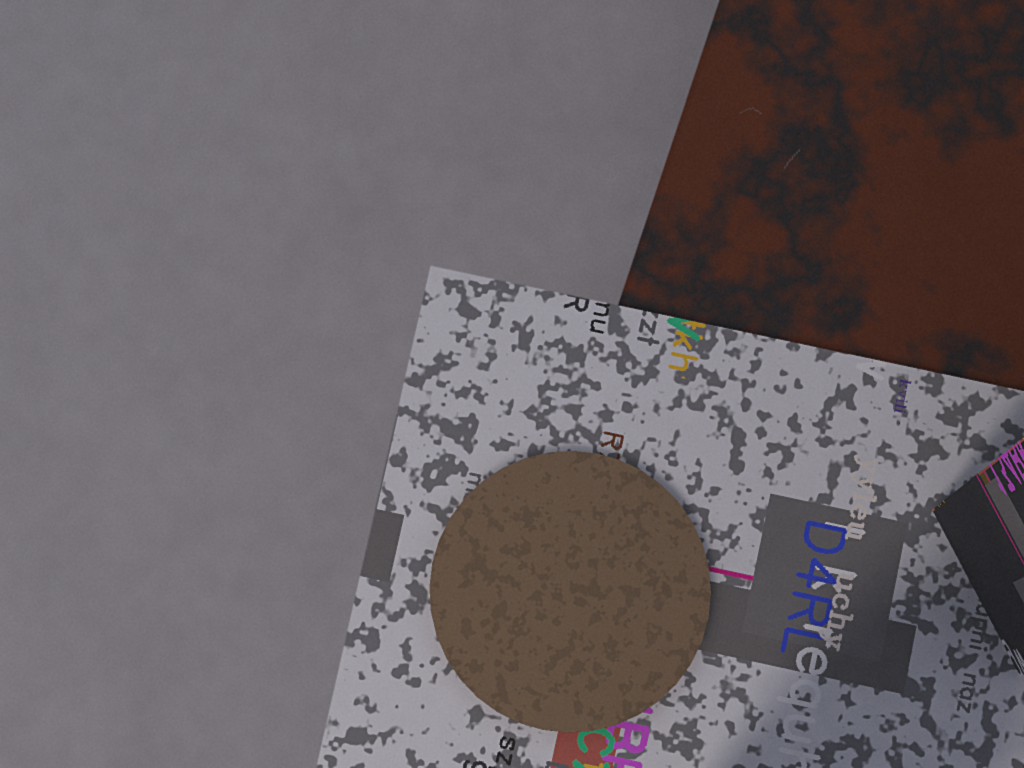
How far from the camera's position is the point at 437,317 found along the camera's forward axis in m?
0.840

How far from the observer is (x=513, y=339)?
2.752 ft

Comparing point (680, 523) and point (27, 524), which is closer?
point (680, 523)

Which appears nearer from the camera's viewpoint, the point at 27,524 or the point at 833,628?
the point at 833,628

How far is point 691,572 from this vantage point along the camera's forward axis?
822mm

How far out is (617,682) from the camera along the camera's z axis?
2.682 feet

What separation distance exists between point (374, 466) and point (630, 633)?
723 millimetres

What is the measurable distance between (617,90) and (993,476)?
0.871 meters

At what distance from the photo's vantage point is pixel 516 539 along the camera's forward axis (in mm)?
825

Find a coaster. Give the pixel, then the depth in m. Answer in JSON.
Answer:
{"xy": [570, 591], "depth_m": 0.822}

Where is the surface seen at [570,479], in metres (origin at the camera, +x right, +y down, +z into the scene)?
(0.018, 0.030, 0.827)

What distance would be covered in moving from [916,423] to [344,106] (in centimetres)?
78.8

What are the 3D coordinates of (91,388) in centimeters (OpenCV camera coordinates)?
(-24.5, 0.3, 154.3)

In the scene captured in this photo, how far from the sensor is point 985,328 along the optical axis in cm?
84.0

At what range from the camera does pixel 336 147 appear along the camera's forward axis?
1563 millimetres

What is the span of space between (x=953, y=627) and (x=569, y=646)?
119 mm

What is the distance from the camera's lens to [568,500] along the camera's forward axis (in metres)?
0.826
